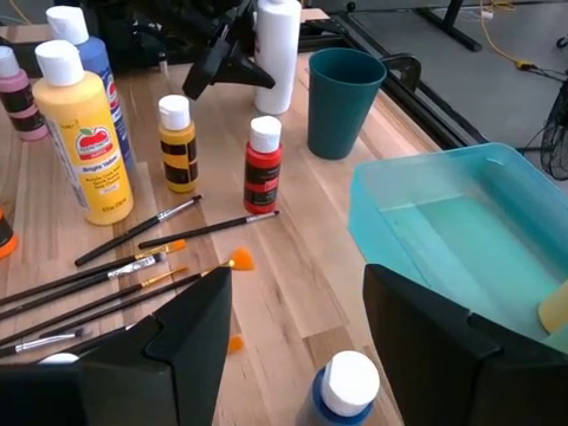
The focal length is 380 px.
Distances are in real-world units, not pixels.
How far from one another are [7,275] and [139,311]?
0.397 ft

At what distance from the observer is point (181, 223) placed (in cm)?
37.4

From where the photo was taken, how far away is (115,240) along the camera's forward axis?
13.58 inches

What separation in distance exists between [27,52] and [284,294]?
19.61 inches

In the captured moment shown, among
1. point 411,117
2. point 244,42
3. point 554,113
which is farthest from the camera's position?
point 554,113

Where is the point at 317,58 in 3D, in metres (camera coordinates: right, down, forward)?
(0.037, -0.170, 0.423)

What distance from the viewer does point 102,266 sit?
0.327m

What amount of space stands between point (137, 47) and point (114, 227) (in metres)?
0.320

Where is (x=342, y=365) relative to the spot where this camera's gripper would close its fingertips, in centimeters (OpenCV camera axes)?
(2.3, 5.9, 8.6)

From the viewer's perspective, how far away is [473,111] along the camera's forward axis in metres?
2.259

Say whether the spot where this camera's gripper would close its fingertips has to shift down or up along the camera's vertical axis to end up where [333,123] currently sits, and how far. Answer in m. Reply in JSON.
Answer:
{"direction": "up", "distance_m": 0.117}

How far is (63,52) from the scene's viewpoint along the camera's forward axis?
10.13 inches

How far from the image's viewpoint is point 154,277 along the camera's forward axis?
12.88 inches

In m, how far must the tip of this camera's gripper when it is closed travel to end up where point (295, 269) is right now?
0.246

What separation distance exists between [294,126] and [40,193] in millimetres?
306

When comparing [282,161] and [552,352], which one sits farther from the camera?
[282,161]

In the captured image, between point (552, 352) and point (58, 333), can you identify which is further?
point (58, 333)

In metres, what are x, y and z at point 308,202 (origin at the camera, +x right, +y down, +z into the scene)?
(0.025, -0.011, 0.413)

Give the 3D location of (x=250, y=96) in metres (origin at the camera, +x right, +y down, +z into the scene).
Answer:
(-0.049, -0.166, 0.546)

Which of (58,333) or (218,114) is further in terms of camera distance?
(218,114)

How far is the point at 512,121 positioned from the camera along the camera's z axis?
222.4 centimetres

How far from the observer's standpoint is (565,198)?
0.363 m

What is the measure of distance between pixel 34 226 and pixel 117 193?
0.090 metres

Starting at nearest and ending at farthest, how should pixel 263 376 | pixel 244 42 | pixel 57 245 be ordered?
1. pixel 263 376
2. pixel 57 245
3. pixel 244 42

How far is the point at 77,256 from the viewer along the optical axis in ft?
1.100

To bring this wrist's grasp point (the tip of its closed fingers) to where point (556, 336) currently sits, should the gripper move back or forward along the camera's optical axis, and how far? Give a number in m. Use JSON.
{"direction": "forward", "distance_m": 0.099}

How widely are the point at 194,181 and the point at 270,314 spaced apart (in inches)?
6.47
